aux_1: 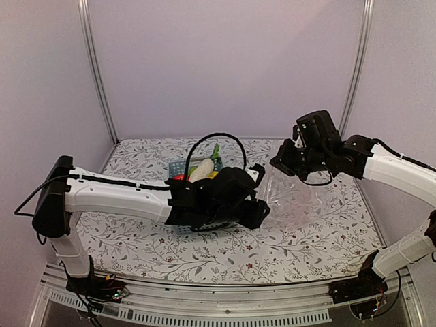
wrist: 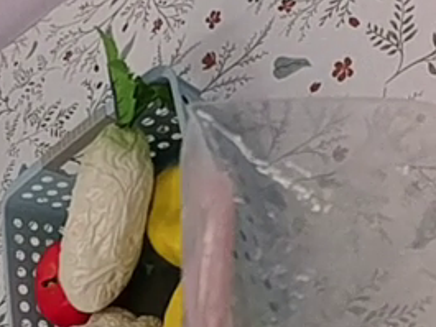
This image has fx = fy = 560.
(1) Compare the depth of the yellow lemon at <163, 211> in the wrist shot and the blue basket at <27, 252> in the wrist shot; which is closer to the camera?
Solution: Out of the yellow lemon at <163, 211> in the wrist shot and the blue basket at <27, 252> in the wrist shot, closest to the camera is the yellow lemon.
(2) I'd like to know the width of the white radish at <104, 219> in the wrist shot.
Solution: To grasp the white radish at <104, 219> in the wrist shot, the gripper must open about 50 millimetres.
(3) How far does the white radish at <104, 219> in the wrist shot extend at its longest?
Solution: The true length of the white radish at <104, 219> in the wrist shot, not its pixel size, is 127 millimetres.
